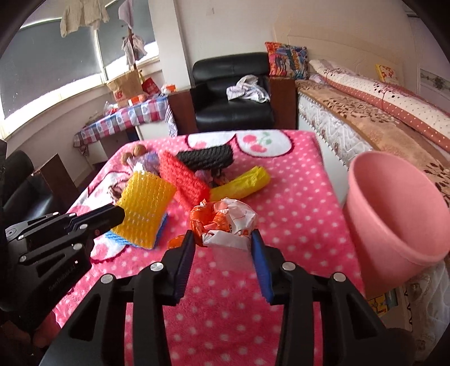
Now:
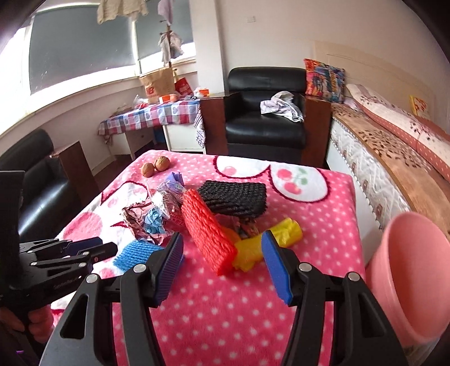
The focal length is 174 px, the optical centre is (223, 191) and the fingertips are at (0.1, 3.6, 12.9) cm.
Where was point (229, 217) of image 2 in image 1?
[202, 173]
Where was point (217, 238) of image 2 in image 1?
[191, 180]
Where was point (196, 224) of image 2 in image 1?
[172, 175]
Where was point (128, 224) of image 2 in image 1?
[115, 200]
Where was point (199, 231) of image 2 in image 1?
[176, 181]
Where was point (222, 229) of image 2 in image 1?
[194, 175]
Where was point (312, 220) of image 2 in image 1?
[279, 169]
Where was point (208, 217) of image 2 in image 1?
[181, 167]
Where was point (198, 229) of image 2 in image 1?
[175, 180]
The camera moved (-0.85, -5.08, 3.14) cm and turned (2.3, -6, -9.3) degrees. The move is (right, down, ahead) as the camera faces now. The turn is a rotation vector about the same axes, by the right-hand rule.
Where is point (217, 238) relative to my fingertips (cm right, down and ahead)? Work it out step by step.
Same point in image 1: (191, 180)
Lens distortion: small
Without the rotation = (191, 180) rotated by (-2.3, 6, 9.3) degrees = (211, 184)
Shift in y = 184 - 238 = -54 px
Pixels from centre = 184 - 191 = -7 px
Depth = (focal length * move down - pixels from centre * move ahead) / shift = (174 * (-5.08) - (-7) * 3.14) / (-54) = (-883.92 - (-21.98)) / (-54) = -861.94 / (-54) = 16.0 cm
Right of the camera: about -0.6 cm
Down from the camera: about 4.5 cm
Offset = (right, down, depth) - fingertips = (-0.6, 4.5, 16.0) - (0.1, 3.6, 12.9) = (-0.7, 0.9, 3.1) cm
Would the fingertips close on that exact spot? no
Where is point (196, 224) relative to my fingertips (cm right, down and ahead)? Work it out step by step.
Same point in image 1: (172, 175)
Lens distortion: small
Without the rotation = (172, 175) rotated by (-2.3, 6, 9.3) degrees = (194, 176)
Shift in y = 176 - 224 = -48 px
Pixels from centre = 176 - 191 = -15 px
Depth = (focal length * move down - pixels from centre * move ahead) / shift = (174 * (-5.08) - (-15) * 3.14) / (-48) = (-883.92 - (-47.1)) / (-48) = -836.82 / (-48) = 17.4 cm
Right of the camera = (x - centre x) * depth / focal length = (196 - 223) * 17.4 / 174 = -2.7 cm
Down from the camera = (y - centre y) * depth / focal length = (224 - 191) * 17.4 / 174 = 3.3 cm
Offset = (right, down, depth) - fingertips = (-2.7, 3.3, 17.4) - (0.1, 3.6, 12.9) = (-2.8, -0.3, 4.5) cm
Would the fingertips close on that exact spot? no
